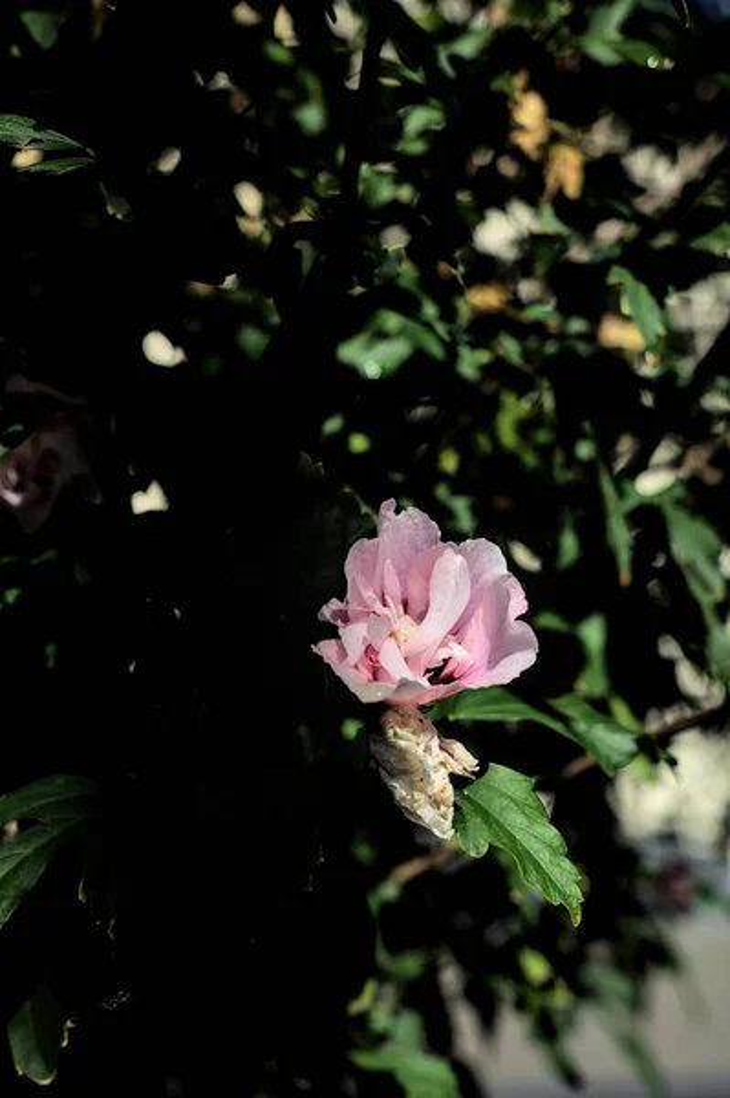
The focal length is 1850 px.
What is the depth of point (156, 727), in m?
0.599
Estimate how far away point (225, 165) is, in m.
0.643
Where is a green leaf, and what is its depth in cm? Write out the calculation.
Position in the image: (518, 833)
Opposite edges: (472, 782), (579, 921)
Apparent size = sqrt((579 - 472)**2 + (921 - 782)**2) = 175 px
True size ~ 5.1 cm
Distance = focal length * true size / apparent size = 1850 * 5.1 / 175 = 53.9 cm
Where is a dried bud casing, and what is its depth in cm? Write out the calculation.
Position in the image: (419, 767)
Opposite edges: (390, 707), (450, 837)
Apparent size = sqrt((450 - 390)**2 + (837 - 707)**2) = 143 px
True size ~ 4.1 cm
Distance = focal length * true size / apparent size = 1850 * 4.1 / 143 = 53.0 cm
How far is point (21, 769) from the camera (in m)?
0.656
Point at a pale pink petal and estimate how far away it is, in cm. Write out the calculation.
Position in the image: (440, 608)
Opposite edges: (416, 672), (460, 557)
Apparent size = sqrt((460 - 416)**2 + (672 - 557)**2) = 123 px
True size ~ 3.5 cm
Distance = focal length * true size / apparent size = 1850 * 3.5 / 123 = 52.6 cm
